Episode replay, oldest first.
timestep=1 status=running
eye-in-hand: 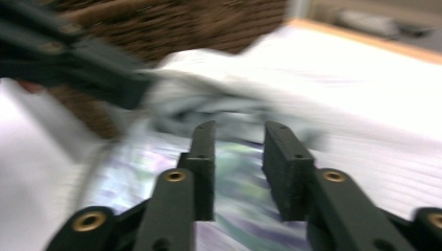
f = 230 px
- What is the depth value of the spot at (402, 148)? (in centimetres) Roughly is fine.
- approx. 22 cm
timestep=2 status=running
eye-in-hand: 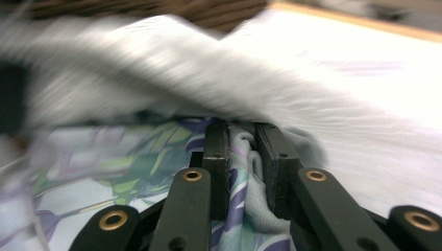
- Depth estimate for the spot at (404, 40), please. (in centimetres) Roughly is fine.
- approx. 28 cm
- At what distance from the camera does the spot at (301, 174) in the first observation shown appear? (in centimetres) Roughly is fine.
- approx. 8 cm
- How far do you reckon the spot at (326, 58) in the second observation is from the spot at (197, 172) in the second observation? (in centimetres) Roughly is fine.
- approx. 24 cm
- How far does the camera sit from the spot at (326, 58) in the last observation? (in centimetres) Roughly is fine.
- approx. 25 cm
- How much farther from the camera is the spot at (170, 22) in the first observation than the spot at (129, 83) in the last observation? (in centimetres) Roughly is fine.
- 11 cm
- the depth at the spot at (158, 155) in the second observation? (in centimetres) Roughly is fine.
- approx. 13 cm
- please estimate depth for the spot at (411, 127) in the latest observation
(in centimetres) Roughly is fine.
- approx. 18 cm
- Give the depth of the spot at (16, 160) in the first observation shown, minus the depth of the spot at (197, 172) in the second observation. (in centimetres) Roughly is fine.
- 14 cm
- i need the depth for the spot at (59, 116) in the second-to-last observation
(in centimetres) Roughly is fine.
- approx. 26 cm
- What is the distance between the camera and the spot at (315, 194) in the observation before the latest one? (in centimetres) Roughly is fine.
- approx. 7 cm
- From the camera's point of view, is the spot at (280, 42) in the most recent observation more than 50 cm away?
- no
